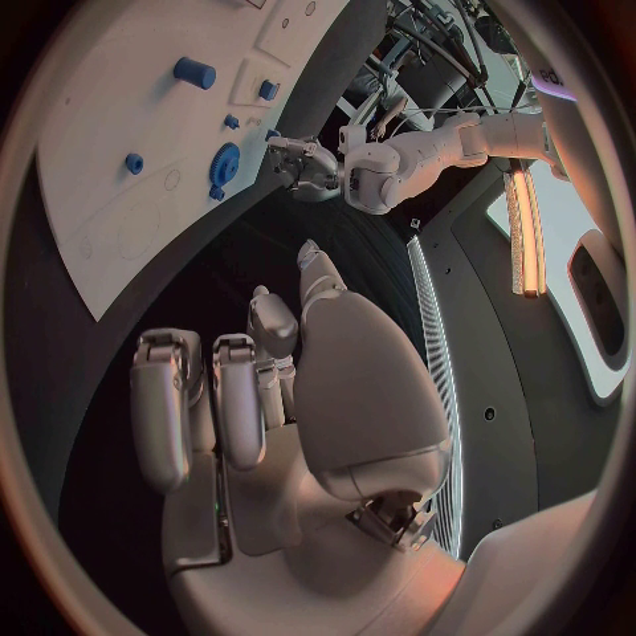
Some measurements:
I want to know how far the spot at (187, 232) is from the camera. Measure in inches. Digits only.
10.5
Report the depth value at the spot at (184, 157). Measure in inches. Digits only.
5.8
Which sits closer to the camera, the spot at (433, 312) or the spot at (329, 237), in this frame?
spot at (329, 237)
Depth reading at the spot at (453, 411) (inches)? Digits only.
39.1
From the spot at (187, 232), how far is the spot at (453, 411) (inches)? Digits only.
63.0
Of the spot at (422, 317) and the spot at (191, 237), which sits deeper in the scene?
spot at (422, 317)
